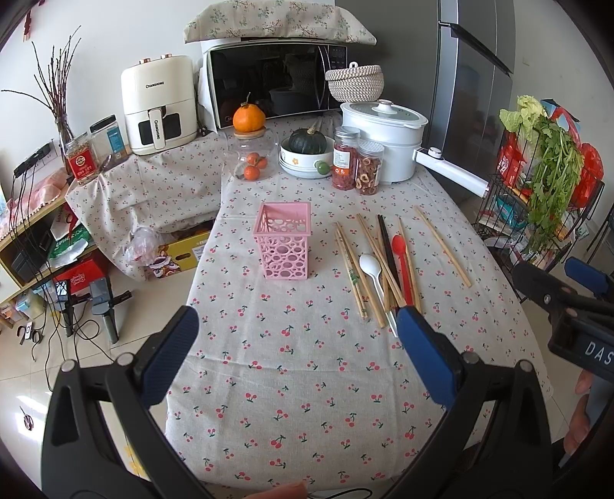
Could you work out the distance between pixel (217,388) and pixel (382,219) in centimetres? Just the number. Answer: 43
Depth difference? pixel (107,235) vs. pixel (382,219). In centimetres, please. Just the number. Answer: 13
How far away does pixel (325,118) sit from the point where this was shot in centimetres? Just the number. Answer: 77
Would you say pixel (396,59) is behind pixel (217,388), depth-wise, from the camera's view? Answer: Yes.
What's the distance between pixel (125,269) and pixel (107,235) in centimetres? Just the number. Answer: 14
